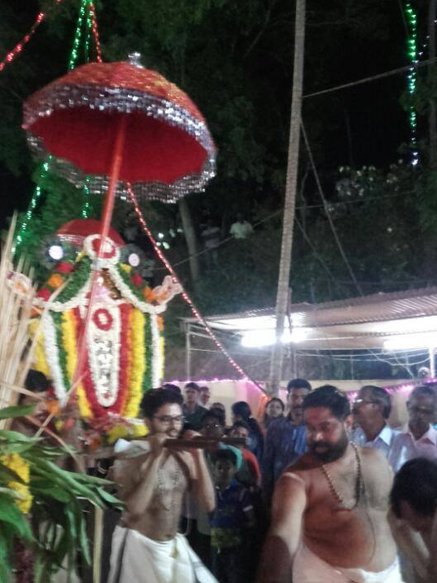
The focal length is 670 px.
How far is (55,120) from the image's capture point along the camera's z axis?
447cm

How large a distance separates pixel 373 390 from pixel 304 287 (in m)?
9.39

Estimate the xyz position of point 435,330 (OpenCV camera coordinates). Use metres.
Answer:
(3.06, 0.55, 9.42)

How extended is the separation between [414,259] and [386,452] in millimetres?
9733

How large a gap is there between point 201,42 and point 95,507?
12598mm

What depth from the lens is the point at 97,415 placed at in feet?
14.7

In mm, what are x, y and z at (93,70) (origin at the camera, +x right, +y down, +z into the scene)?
(-690, -1215, 3682)

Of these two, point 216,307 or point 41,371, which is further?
point 216,307

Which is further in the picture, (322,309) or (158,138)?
(322,309)

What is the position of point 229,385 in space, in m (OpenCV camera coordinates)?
(0.20, 1.72, 12.18)

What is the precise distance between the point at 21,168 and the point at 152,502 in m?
11.8

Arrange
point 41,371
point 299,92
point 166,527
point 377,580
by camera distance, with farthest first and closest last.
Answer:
point 299,92, point 41,371, point 166,527, point 377,580

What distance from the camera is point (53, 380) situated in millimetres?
4406

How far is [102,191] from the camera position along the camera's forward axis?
5245 millimetres

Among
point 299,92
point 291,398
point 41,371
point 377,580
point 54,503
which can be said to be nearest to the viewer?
point 54,503

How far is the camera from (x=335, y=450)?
123 inches

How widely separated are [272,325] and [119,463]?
7038 mm

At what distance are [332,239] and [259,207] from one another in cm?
215

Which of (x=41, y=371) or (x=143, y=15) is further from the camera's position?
(x=143, y=15)

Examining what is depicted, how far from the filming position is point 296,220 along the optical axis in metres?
13.6

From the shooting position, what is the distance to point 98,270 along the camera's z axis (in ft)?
14.8

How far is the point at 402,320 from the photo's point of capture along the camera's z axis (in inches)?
344

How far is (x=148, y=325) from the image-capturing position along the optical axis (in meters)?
5.02
